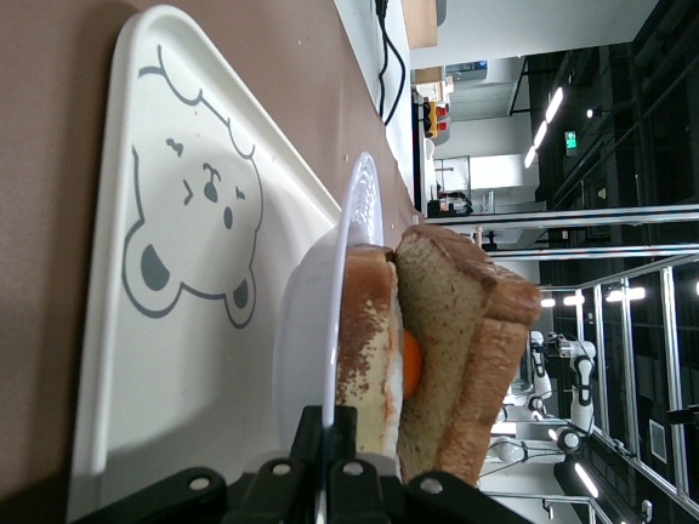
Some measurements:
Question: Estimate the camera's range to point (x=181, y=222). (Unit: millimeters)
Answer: I'd say 188 mm.

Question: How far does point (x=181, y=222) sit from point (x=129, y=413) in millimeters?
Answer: Straight line: 74 mm.

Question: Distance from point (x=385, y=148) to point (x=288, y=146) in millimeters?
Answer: My estimate is 550 mm.

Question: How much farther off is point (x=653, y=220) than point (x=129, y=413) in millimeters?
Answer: I'd say 1123 mm.

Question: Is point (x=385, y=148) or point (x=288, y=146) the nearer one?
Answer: Looks like point (x=288, y=146).

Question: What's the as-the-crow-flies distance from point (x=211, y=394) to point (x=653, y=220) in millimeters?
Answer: The distance is about 1409 mm.

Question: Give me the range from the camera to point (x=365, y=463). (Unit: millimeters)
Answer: 120 mm, roughly.

